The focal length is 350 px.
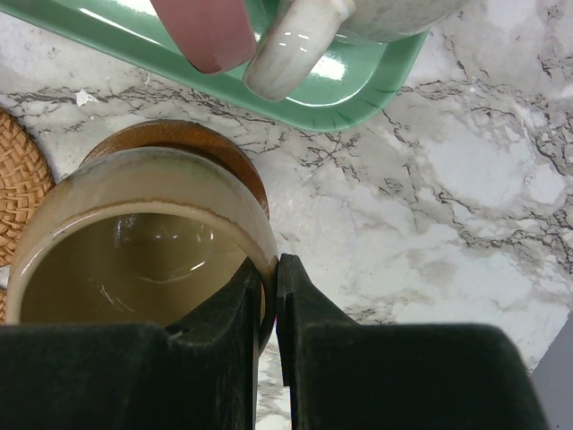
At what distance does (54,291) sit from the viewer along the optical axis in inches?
5.00

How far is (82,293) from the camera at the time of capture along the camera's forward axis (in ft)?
0.470

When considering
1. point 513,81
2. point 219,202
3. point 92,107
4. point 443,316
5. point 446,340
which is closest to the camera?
point 446,340

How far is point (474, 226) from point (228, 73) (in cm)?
18.7

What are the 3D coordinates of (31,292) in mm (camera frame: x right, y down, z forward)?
(-82, 24, 112)

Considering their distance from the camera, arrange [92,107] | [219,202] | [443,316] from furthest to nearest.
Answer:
[443,316] > [92,107] > [219,202]

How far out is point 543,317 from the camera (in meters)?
0.283

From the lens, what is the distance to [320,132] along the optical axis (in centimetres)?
18.2

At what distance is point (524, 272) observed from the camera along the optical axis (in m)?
0.262

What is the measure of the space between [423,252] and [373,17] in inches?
6.67

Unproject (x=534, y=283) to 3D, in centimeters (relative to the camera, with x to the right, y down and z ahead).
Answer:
(19.0, 5.1, 26.8)

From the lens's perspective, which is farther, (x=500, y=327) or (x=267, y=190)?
(x=500, y=327)

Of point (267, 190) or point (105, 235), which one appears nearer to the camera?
point (105, 235)

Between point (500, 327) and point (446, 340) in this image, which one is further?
point (500, 327)

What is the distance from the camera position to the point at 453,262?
24.9 cm

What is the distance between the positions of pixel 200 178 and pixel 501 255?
0.232 metres

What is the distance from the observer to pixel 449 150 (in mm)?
217

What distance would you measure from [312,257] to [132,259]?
0.111m

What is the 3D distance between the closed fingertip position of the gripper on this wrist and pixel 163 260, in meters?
0.063

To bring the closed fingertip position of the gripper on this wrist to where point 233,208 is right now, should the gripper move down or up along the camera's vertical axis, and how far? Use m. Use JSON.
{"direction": "up", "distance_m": 0.021}

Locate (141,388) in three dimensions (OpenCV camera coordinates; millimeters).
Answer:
(-13, 15, 30)

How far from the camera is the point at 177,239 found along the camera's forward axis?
17.8 cm

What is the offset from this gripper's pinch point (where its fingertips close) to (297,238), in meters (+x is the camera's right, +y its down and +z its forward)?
(0.013, -0.004, 0.077)

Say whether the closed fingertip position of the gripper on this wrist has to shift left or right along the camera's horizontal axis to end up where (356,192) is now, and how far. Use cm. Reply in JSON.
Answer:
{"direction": "right", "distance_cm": 4.9}

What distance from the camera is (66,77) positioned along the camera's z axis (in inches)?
6.83

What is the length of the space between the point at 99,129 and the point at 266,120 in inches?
3.48

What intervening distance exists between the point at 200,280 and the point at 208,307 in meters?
0.095
